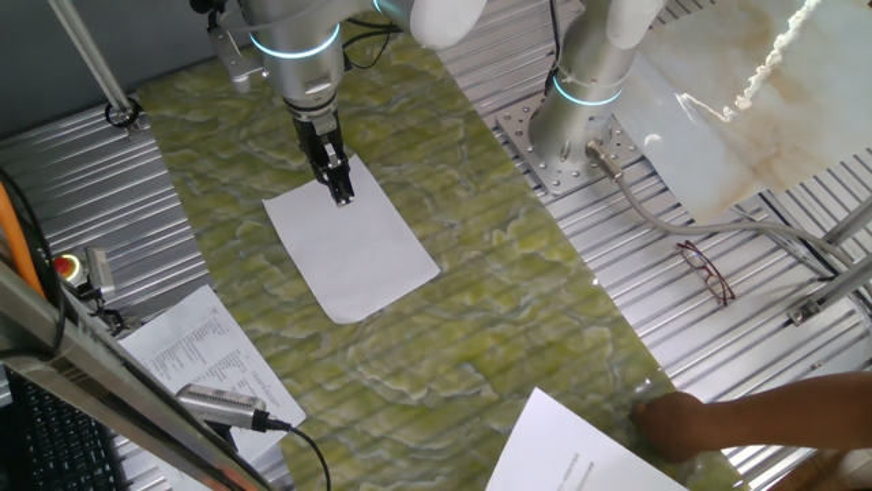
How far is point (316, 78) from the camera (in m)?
0.727
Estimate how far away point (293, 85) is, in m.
0.729
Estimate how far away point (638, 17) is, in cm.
92.2
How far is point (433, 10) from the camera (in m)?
0.619
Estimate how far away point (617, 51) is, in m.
0.985
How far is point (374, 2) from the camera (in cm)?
66.9
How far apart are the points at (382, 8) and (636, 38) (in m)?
0.492
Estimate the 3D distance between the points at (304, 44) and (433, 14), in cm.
15.1
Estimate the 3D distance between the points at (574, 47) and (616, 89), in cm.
11.8
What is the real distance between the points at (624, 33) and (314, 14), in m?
0.511
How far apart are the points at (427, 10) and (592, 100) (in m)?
0.540
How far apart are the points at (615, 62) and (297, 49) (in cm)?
55.1
